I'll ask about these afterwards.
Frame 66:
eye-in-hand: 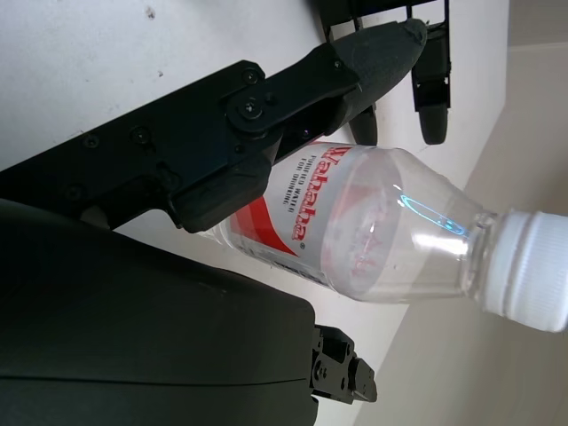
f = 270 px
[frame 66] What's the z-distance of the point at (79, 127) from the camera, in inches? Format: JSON {"answer_in": 5.4}
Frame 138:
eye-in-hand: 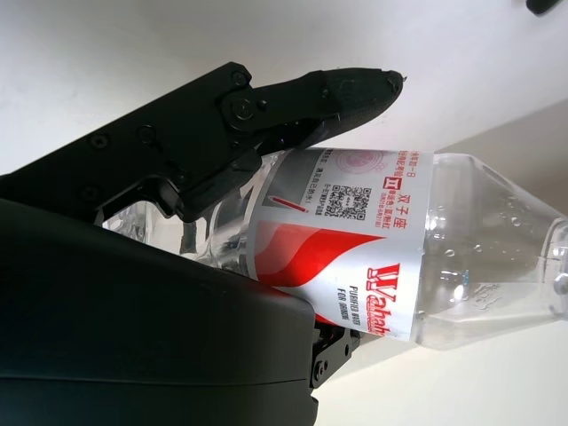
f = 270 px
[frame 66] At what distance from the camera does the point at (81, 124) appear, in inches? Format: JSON {"answer_in": 5.5}
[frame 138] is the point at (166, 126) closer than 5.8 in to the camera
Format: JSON {"answer": true}
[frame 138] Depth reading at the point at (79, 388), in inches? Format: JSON {"answer_in": 1.7}
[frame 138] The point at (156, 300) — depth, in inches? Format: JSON {"answer_in": 2.1}
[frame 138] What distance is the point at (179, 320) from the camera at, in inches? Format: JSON {"answer_in": 2.2}
